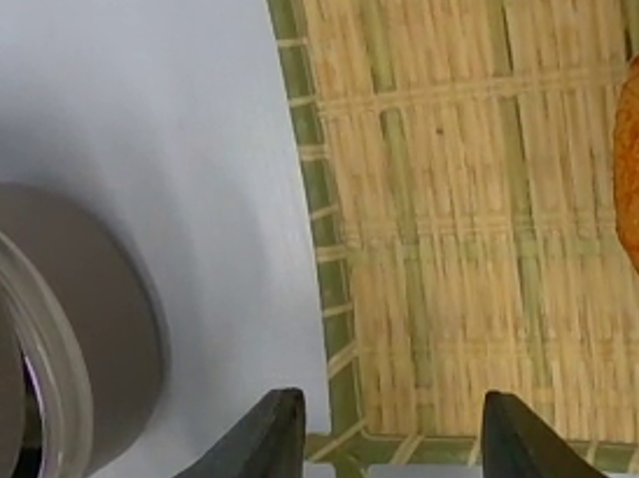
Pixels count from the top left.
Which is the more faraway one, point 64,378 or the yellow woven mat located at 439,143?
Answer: point 64,378
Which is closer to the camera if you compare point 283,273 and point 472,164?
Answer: point 472,164
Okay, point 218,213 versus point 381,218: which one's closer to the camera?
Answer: point 381,218
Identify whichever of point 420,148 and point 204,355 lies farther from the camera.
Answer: point 204,355
